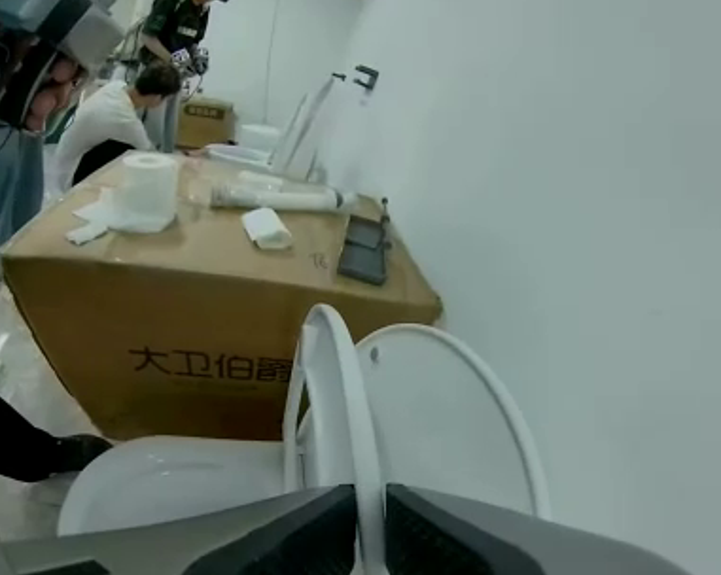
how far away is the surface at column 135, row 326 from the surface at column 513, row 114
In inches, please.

About 31.4 inches apart.

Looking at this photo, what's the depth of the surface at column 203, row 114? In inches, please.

Looks like 115.7 inches.

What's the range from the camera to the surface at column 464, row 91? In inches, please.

Approximately 25.6 inches.

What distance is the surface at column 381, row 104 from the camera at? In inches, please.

Around 49.7 inches.

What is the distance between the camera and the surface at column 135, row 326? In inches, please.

Roughly 17.4 inches from the viewpoint.

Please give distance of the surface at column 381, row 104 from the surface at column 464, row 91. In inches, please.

My estimate is 28.5 inches.

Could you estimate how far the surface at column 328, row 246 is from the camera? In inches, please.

Approximately 24.7 inches.

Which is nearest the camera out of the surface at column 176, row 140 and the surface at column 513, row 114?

Looks like the surface at column 513, row 114.

